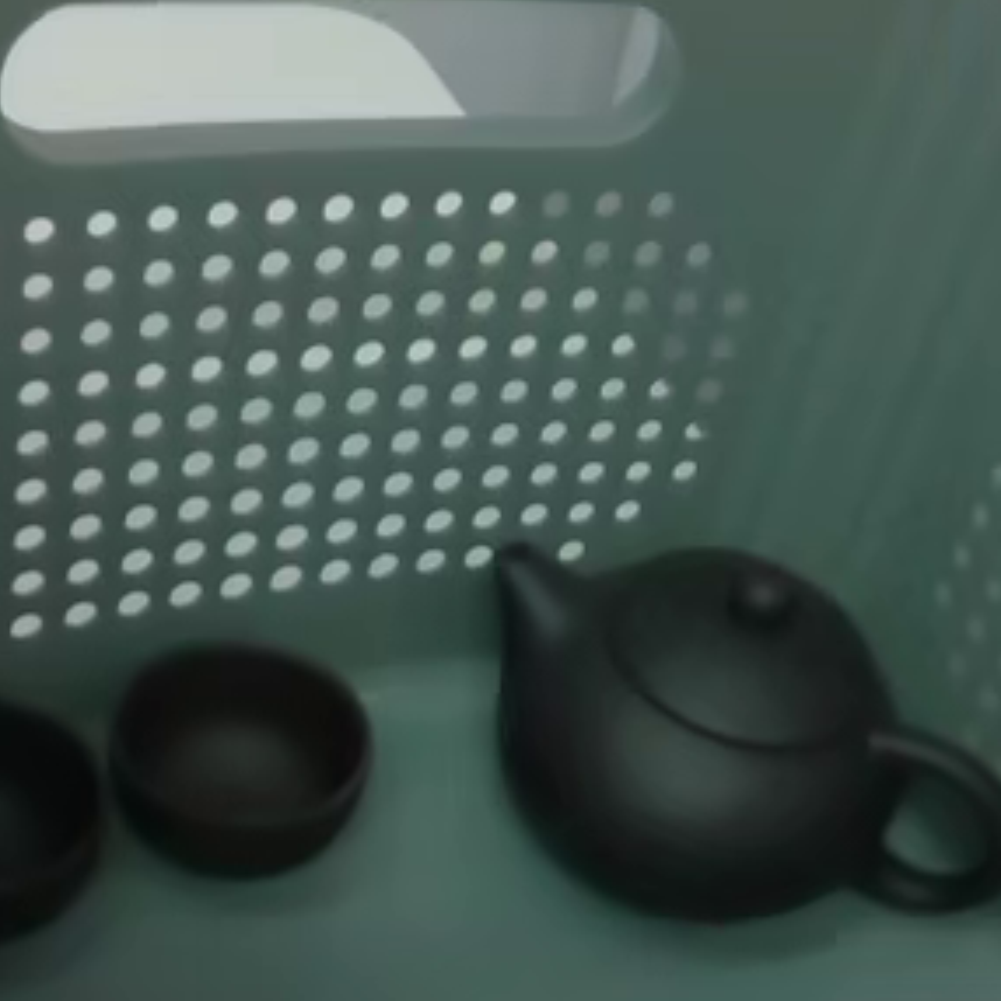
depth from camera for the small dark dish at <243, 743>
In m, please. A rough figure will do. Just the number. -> 0.40
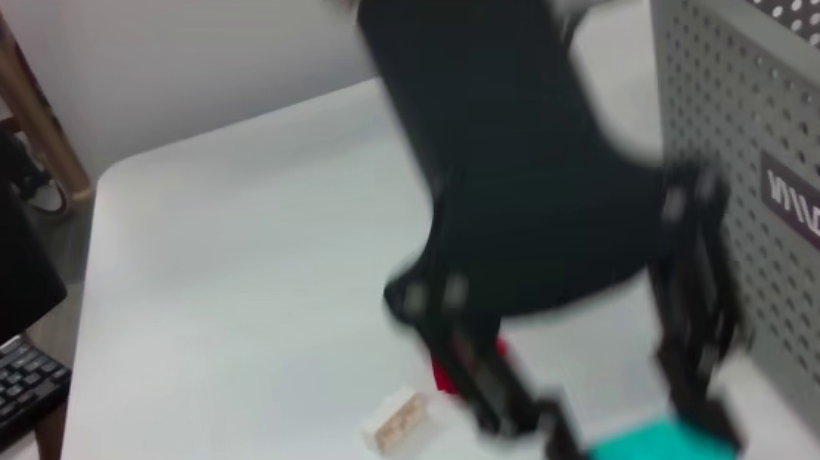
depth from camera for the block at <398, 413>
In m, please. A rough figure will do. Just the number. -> 0.40
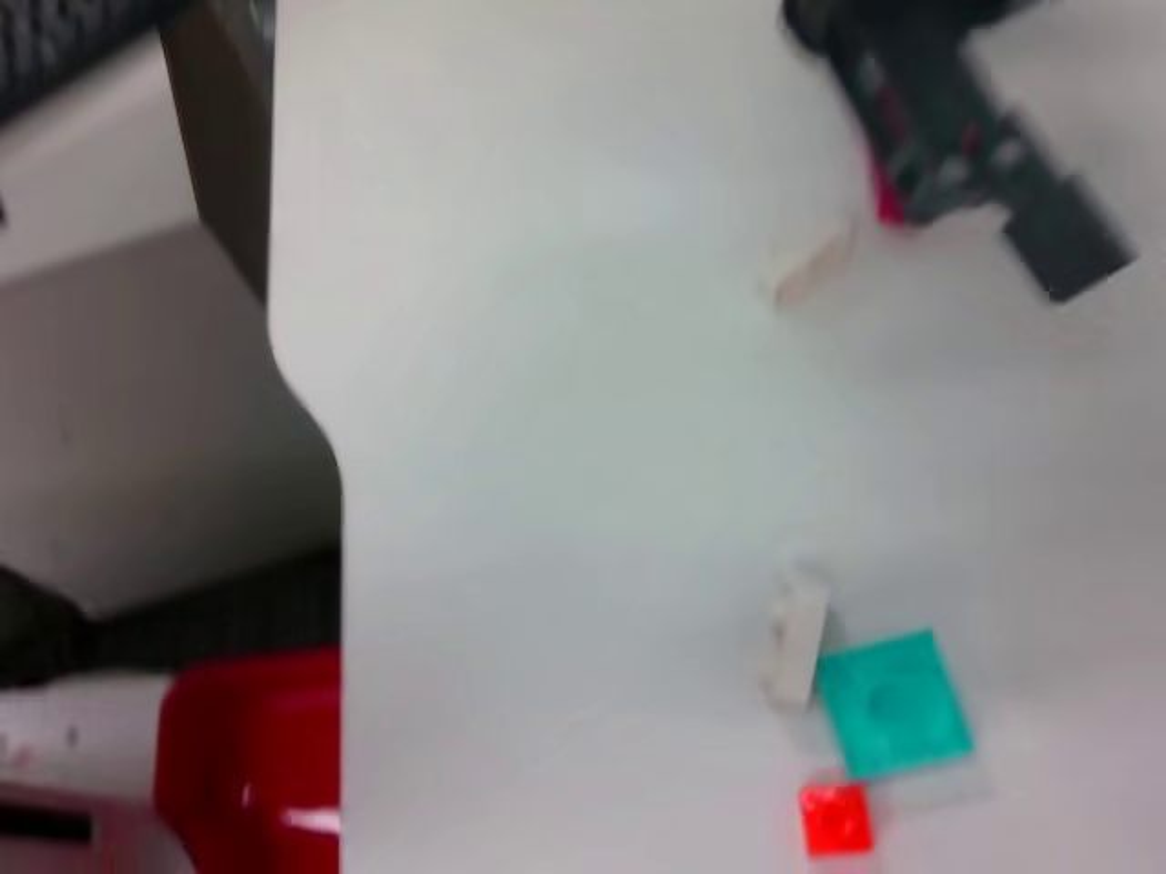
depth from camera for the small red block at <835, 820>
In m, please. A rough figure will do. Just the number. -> 0.27
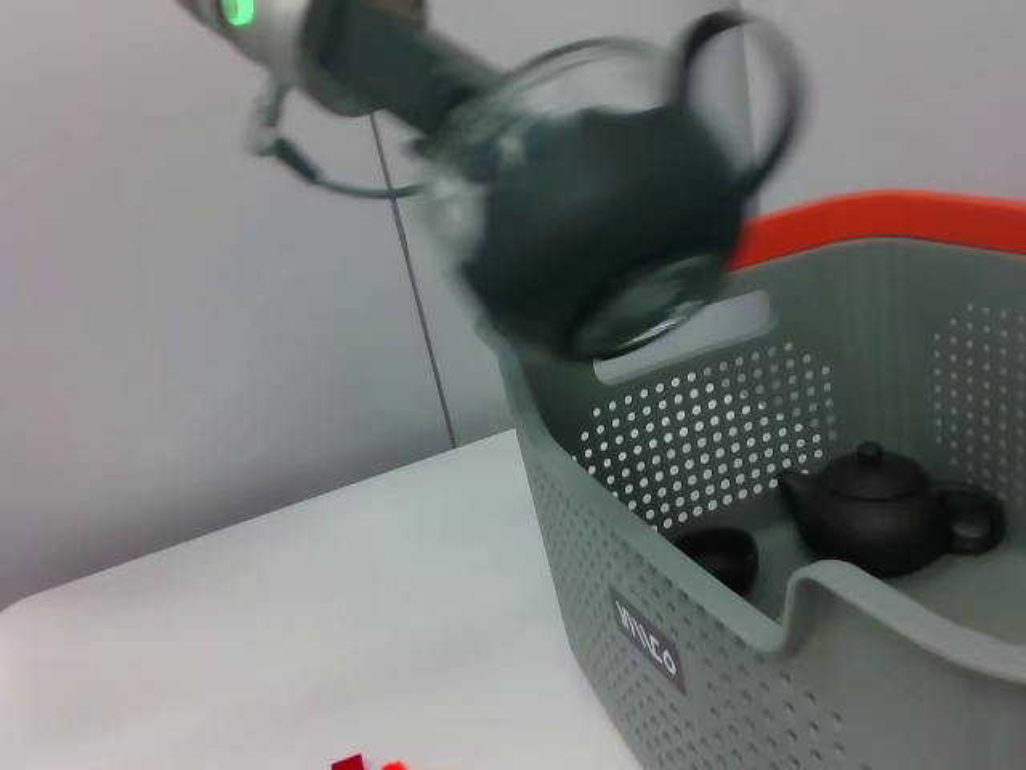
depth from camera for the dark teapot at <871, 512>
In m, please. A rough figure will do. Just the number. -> 0.52
